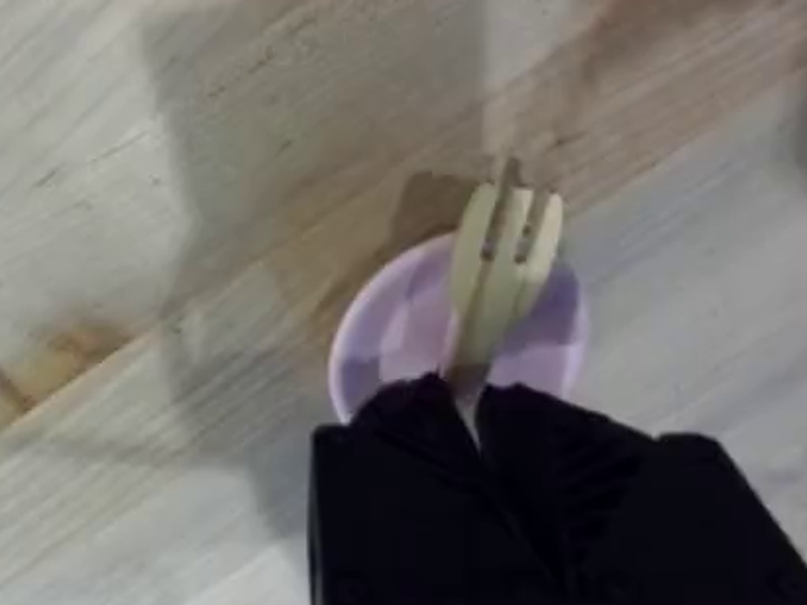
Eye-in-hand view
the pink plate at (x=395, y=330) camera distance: 20.9 centimeters
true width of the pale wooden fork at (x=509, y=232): 2.4 centimeters
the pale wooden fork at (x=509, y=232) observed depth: 19.2 centimeters
